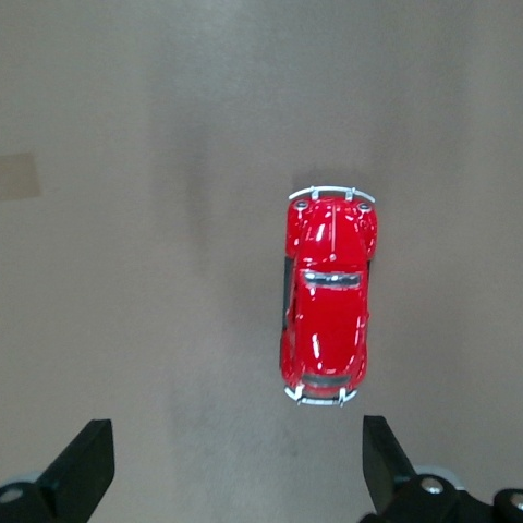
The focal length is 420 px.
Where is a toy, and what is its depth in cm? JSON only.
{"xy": [332, 220], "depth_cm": 19.7}
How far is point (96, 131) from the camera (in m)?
0.22
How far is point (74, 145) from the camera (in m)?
0.22
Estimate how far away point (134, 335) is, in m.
0.24
